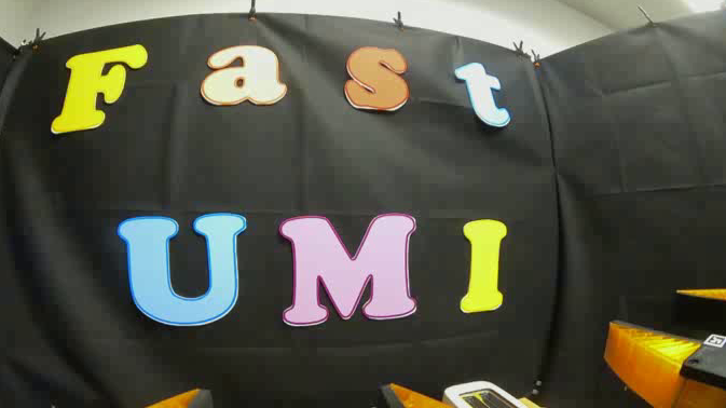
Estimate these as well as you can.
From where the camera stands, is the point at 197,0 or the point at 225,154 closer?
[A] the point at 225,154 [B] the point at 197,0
A
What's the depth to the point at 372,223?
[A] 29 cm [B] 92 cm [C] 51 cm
B
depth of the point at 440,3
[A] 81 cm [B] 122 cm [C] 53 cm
B
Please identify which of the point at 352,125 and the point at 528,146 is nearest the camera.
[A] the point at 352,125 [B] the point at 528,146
A
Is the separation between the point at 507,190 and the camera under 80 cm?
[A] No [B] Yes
A
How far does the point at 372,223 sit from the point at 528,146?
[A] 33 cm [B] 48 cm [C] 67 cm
C
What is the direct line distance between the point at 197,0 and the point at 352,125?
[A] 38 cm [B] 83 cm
B
